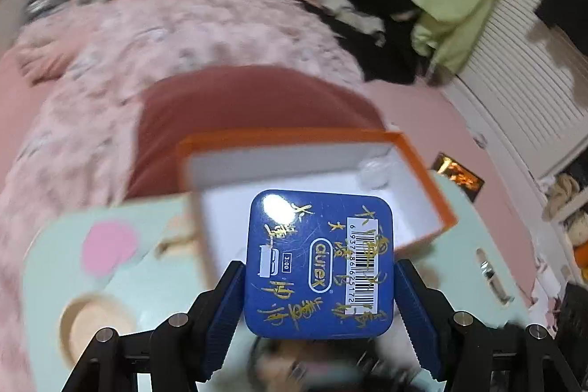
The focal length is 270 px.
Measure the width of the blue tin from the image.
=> 5.3 cm.
